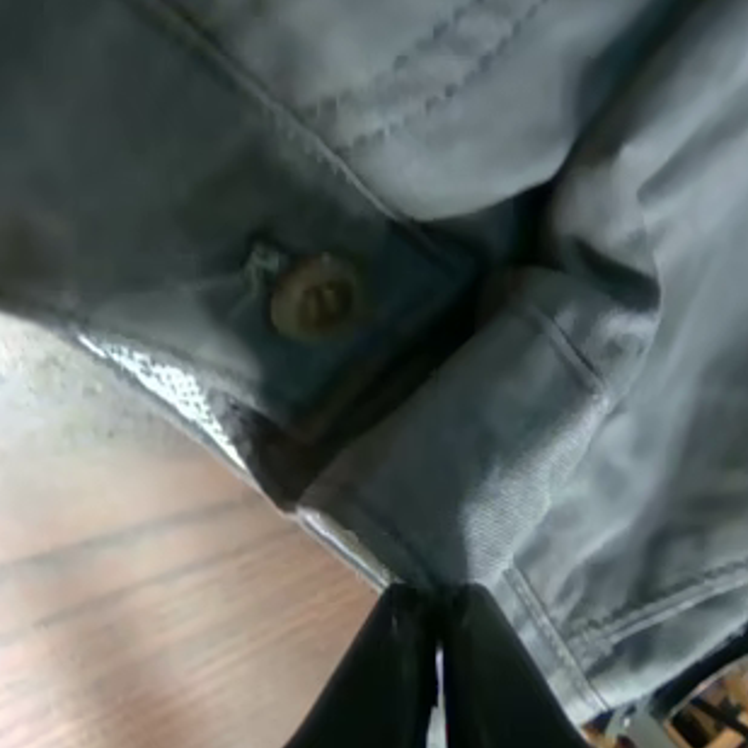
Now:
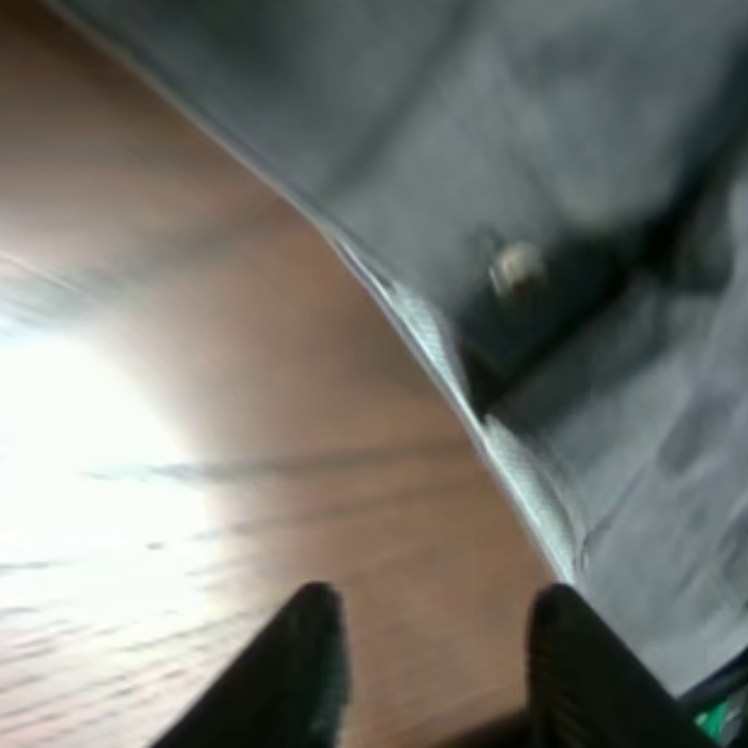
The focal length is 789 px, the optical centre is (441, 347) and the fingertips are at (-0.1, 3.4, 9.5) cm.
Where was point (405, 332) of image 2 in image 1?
[155, 400]
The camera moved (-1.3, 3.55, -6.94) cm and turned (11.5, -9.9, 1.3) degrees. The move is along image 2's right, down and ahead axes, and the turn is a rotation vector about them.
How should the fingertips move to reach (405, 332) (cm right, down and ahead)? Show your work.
Same point in image 1: (155, 400)
Lens distortion: small
Without the rotation = (155, 400) rotated by (-11.5, 9.9, -1.3) degrees = (298, 562)
Parallax in y = 562 − 332 = 230 px
Pixels from centre = 562 − 347 = 215 px
Depth = (focal length × move down − pixels from centre × move ahead) ÷ parallax = (789 × 3.55 − 215 × (-6.94)) ÷ 230 = (2800.95 − (-1492.1)) ÷ 230 = 4293.05 ÷ 230 = 18.7 cm
Right of the camera = (x − centre x) × depth ÷ focal length = (405 − 441) × 18.7 ÷ 789 = -0.9 cm
Down from the camera = (y − centre y) × depth ÷ focal length = (332 − 347) × 18.7 ÷ 789 = -0.4 cm
From the fingertips = (right, down, depth) − fingertips = (-0.9, -0.4, 18.7) − (-0.1, 3.4, 9.5) = (-0.8, -3.8, 9.2) cm
Between the fingers? no
